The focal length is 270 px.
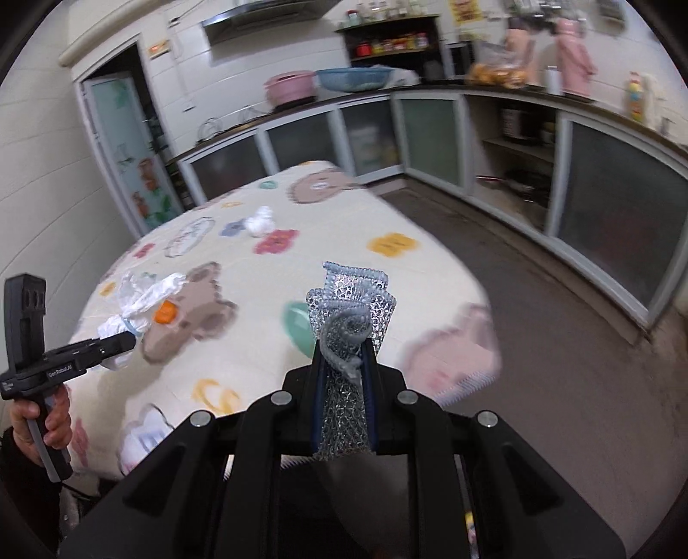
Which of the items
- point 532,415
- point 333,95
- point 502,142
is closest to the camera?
point 532,415

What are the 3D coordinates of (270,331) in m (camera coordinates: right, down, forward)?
(-0.087, 0.061, 0.298)

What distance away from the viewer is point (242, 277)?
39.9 cm

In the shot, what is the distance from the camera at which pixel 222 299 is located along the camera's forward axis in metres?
0.366

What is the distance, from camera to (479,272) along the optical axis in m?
1.019

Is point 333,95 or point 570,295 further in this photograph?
point 333,95

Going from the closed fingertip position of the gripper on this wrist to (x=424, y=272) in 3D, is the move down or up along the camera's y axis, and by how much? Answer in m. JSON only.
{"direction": "up", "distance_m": 0.046}

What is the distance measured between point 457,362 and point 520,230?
101.8 cm

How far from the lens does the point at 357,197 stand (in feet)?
1.750

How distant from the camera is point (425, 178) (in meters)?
1.508

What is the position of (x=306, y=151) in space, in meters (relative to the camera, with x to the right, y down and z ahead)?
(-0.225, -0.762, 1.433)

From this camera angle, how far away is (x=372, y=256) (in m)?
0.367

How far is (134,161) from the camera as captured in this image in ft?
5.304

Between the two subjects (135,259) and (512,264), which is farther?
(512,264)

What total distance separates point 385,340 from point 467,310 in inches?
4.37

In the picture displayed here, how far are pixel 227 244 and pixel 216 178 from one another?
1094 millimetres

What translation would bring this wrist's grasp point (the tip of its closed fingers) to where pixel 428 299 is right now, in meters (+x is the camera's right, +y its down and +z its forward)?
(0.100, -0.014, 0.175)

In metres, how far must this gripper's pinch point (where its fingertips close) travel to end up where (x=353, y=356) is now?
0.009

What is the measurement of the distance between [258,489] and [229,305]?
341mm

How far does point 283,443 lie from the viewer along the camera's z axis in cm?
6.6

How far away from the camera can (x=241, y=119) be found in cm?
138.3

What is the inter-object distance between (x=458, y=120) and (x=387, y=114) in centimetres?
61.2

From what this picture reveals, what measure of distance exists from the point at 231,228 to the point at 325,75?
4.569ft

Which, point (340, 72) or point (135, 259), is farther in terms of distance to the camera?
point (340, 72)

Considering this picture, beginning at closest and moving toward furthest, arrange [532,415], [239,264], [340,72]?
[239,264] → [532,415] → [340,72]

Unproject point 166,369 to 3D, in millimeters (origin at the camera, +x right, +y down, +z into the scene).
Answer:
(-233, 118, 276)

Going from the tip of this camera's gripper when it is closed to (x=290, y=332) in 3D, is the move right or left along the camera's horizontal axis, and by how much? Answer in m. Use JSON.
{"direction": "left", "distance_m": 0.062}
